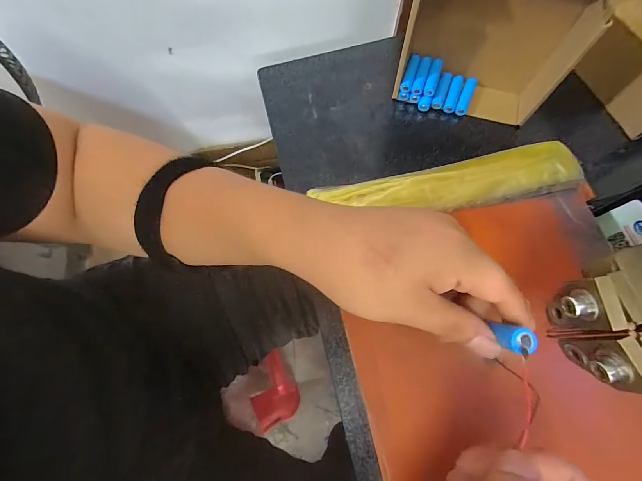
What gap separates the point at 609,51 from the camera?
33.8cm

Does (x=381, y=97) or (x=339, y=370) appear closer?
(x=339, y=370)

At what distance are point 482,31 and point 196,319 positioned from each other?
1.610ft

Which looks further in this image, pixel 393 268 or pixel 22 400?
pixel 22 400

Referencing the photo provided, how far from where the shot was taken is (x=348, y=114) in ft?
1.315

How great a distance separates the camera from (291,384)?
0.906 metres

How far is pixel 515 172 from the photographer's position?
0.241 metres

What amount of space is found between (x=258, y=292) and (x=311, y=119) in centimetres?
24.2

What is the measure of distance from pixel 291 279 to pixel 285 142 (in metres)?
0.181

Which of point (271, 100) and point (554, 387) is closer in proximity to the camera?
point (554, 387)

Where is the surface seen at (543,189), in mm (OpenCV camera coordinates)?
(169, -38, 237)

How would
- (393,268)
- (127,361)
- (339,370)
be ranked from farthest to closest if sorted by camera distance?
1. (127,361)
2. (339,370)
3. (393,268)

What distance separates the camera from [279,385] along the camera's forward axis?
2.669 ft

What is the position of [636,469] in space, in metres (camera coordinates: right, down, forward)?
(0.190, 0.138, 0.188)

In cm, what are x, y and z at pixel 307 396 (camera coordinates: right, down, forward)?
(-4.0, 47.9, 95.9)

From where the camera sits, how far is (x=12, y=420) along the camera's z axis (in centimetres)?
32.2

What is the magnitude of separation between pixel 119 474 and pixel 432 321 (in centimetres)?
38.6

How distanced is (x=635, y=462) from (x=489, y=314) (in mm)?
125

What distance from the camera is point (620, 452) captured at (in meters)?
0.192

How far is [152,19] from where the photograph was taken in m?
0.578

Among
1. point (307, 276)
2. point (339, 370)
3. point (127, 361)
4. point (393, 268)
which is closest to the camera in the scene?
point (393, 268)

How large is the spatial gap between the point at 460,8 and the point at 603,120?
23.5 cm

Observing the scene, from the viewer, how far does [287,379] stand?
0.881 meters
